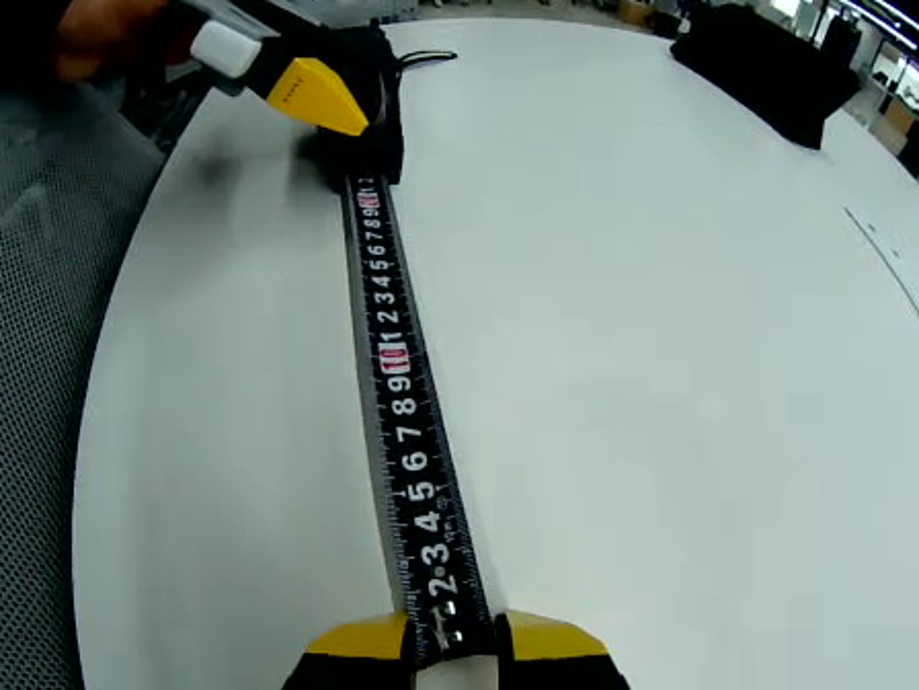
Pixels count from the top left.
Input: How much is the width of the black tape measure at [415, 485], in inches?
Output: Looks like 1.0 inches.
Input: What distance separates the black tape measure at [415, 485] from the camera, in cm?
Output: Maybe 13.5 centimeters.
